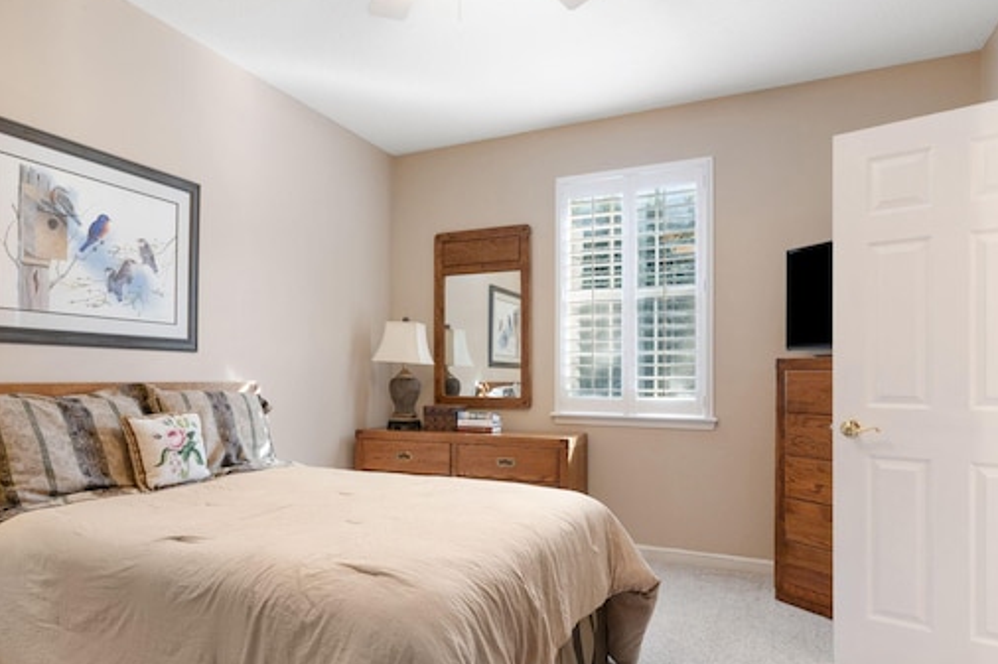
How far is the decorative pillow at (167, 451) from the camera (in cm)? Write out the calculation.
Opposite edges: (129, 456), (204, 441)
Actual size ≈ 28.7 cm
Apparent size = √((204 - 129)² + (456 - 441)²) = 76 px
Focal length ≈ 610 px
Distance from the camera = focal length × actual size / apparent size = 610 × 28.7 / 76 = 230.4 cm
